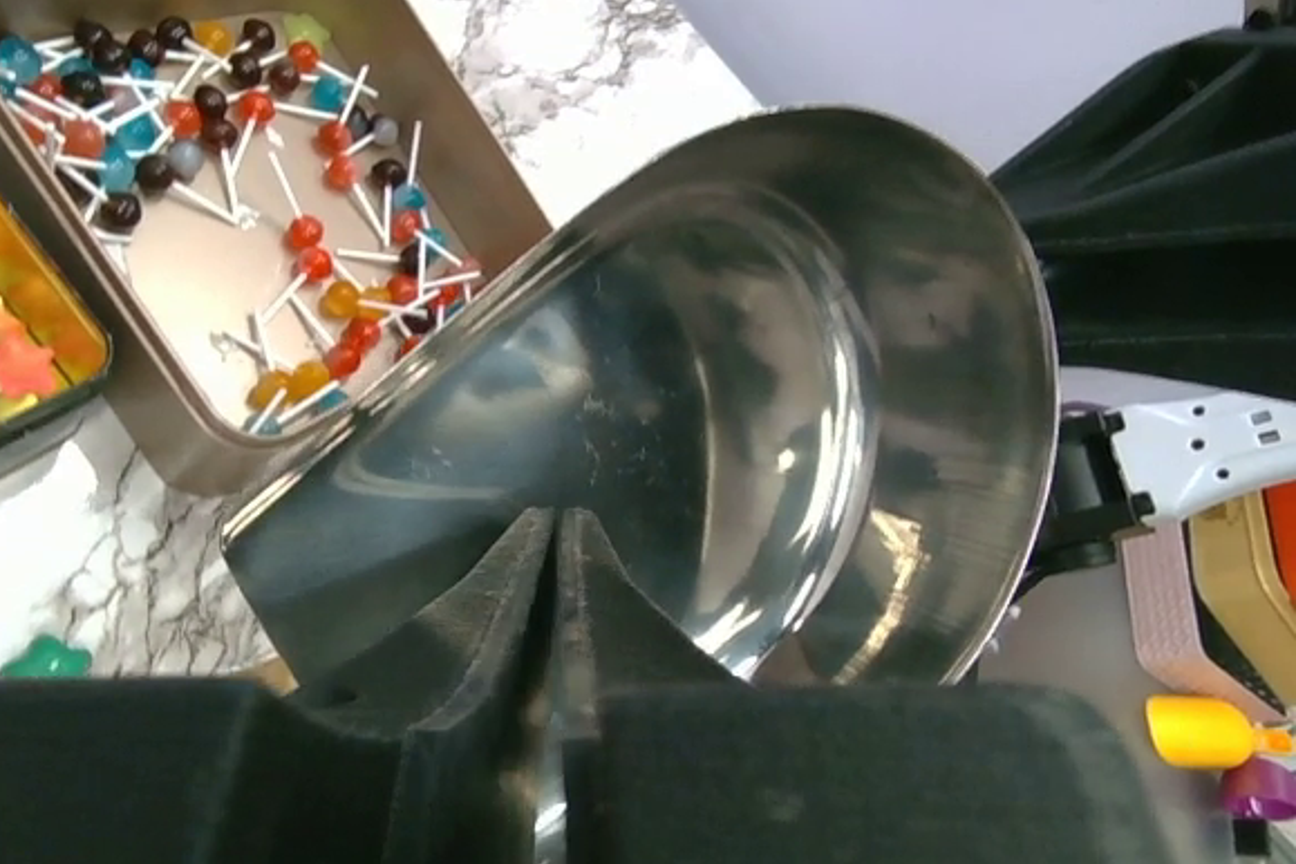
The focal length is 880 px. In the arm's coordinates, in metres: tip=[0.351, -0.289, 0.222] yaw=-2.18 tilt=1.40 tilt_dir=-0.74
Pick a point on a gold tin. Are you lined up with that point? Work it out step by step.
Gold tin: pixel (173, 406)
Where the gripper would land if it went straight down: (211, 696)
Error right in the image ≈ -0.040 m
Error up in the image ≈ 0.078 m
Image right, in the arm's axes = (cos(yaw), sin(yaw)) = (cos(-2.18), sin(-2.18)) = (-0.572, -0.820)
Image up, in the arm's axes = (-sin(yaw), cos(yaw)) = (0.820, -0.572)
Move = error right × image right + error up × image up = -0.040 × (-0.572, -0.820) + 0.078 × (0.820, -0.572) = (0.087, -0.012) m
Target = tip + move = (0.351, -0.289) + (0.087, -0.012) = (0.438, -0.301) m
Distance to move = √(0.087² + (-0.012)²) = 0.088 m
Lined up (within 0.02 m)? 0.088 ≥ 0.02, so no
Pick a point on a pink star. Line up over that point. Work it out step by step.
Pink star: pixel (21, 368)
Where the gripper would land if it went straight down: (211, 696)
Error right in the image ≈ -0.083 m
Error up in the image ≈ 0.092 m
Image right, in the arm's axes = (cos(yaw), sin(yaw)) = (cos(-2.18), sin(-2.18)) = (-0.572, -0.820)
Image up, in the arm's axes = (-sin(yaw), cos(yaw)) = (0.820, -0.572)
Move = error right × image right + error up × image up = -0.083 × (-0.572, -0.820) + 0.092 × (0.820, -0.572) = (0.123, 0.015) m
Target = tip + move = (0.351, -0.289) + (0.123, 0.015) = (0.474, -0.274) m
Distance to move = √(0.123² + 0.015²) = 0.124 m
Lined up already (within 0.02 m)? 0.124 ≥ 0.02, so no
